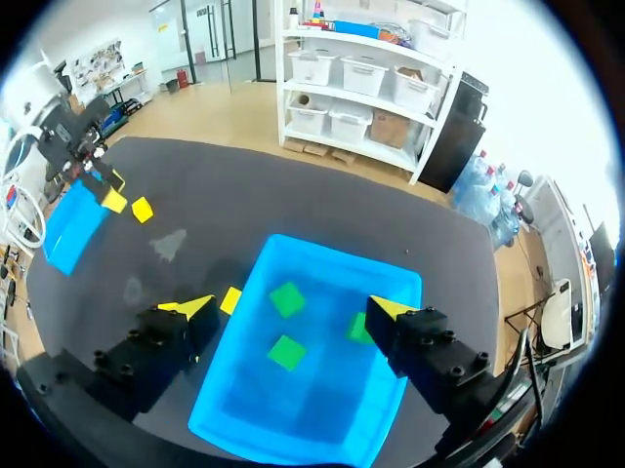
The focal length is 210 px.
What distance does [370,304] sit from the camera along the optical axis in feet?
0.33

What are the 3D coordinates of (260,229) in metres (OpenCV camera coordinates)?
(-0.059, 0.004, 0.302)

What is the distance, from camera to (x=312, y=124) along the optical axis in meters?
1.36

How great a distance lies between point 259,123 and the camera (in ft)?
6.05

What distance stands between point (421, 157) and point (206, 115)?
2291 millimetres

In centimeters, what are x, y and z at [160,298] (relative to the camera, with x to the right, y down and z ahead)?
(-19.8, 10.2, 23.2)

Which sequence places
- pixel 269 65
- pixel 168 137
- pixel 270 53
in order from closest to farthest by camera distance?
pixel 168 137 → pixel 270 53 → pixel 269 65

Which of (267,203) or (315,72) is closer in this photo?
(267,203)

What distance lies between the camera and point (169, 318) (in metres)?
0.07

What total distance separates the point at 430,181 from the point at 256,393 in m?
1.67

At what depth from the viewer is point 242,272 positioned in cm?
26.4

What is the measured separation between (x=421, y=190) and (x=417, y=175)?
0.12 m

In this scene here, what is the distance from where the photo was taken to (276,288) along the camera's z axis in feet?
0.81

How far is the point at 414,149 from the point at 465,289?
1510 mm

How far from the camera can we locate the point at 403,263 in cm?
27.2

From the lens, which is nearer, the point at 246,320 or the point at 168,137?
the point at 246,320

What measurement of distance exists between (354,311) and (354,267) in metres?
0.07

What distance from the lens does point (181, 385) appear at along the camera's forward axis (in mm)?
167

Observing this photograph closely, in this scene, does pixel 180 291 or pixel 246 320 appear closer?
pixel 246 320

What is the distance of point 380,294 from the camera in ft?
0.76

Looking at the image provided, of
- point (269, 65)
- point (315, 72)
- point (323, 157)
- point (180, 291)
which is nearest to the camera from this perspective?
point (180, 291)

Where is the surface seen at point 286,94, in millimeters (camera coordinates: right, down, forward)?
(-97, -972, 1278)

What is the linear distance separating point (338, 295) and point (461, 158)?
1.50 metres
